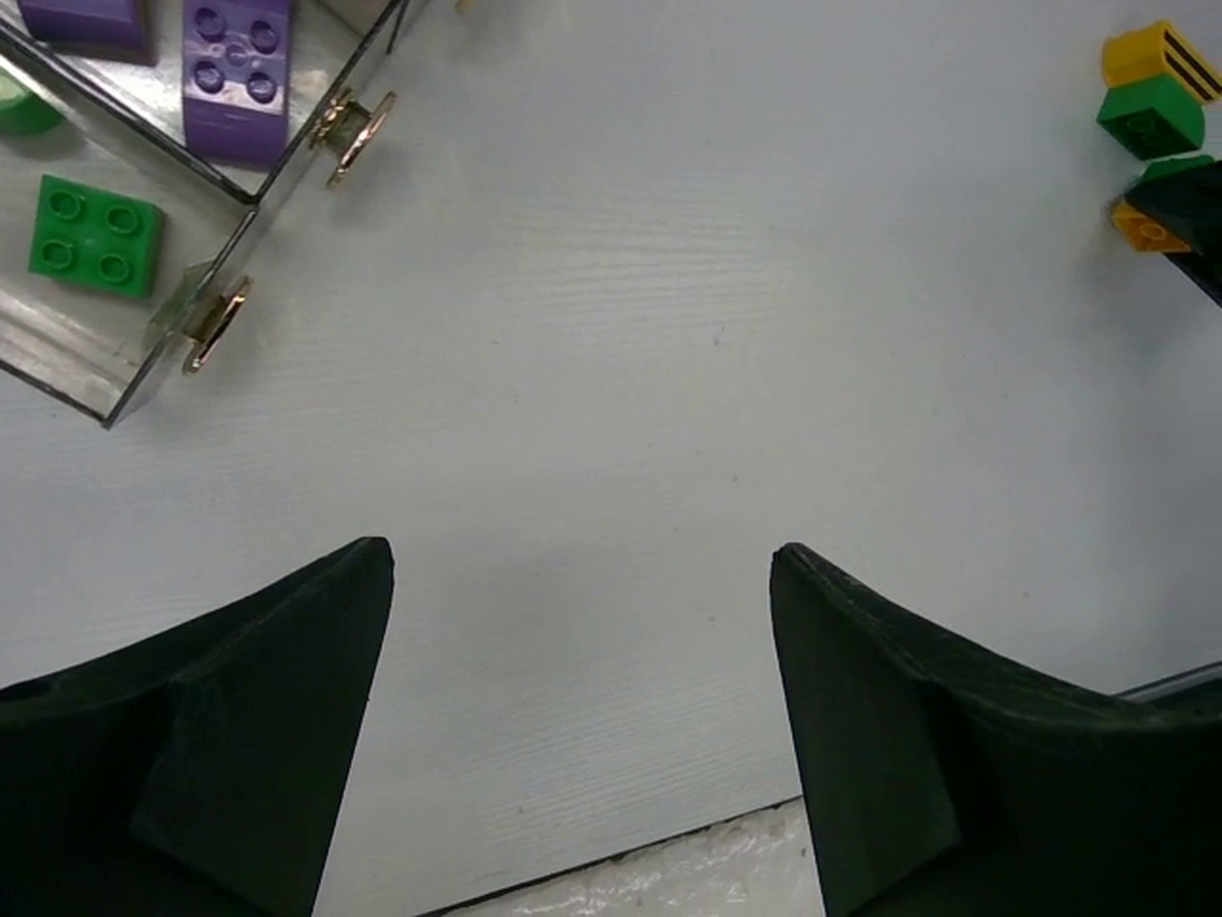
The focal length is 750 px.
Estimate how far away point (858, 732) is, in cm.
9.6
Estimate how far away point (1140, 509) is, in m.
0.489
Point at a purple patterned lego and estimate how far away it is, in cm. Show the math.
Pixel: (235, 39)
Edges: (184, 84), (287, 84)
Size in the image = 287 - 184 = 103 px
Physical size: about 3.1 cm
Depth = focal length * physical size / size in the image = 750 * 3.1 / 103 = 22.6 cm
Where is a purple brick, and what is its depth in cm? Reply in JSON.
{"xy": [107, 37], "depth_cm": 23.6}
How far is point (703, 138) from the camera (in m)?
0.330
